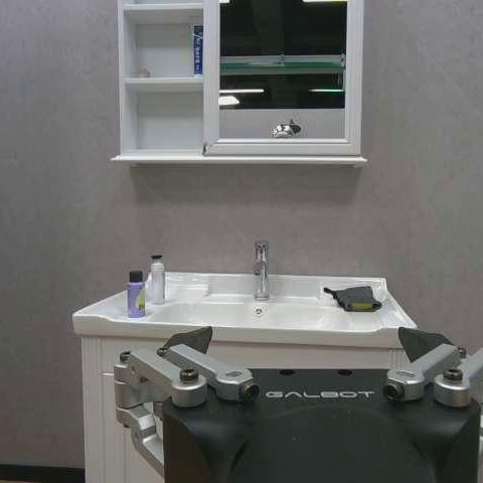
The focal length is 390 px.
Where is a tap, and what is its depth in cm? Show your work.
Location: (262, 296)
Edges: (260, 240), (261, 300)
Apparent size = sqrt((261 - 260)**2 + (300 - 240)**2) = 60 px
True size ~ 19.5 cm
Distance = focal length * true size / apparent size = 390 * 19.5 / 60 = 126.8 cm
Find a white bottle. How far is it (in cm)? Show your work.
Location: (156, 287)
Edges: (156, 255), (156, 303)
Apparent size = 303 - 255 = 48 px
True size ~ 14.7 cm
Distance = focal length * true size / apparent size = 390 * 14.7 / 48 = 119.4 cm
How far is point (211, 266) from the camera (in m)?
1.361
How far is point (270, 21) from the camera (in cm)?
119.1
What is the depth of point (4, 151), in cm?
137.9
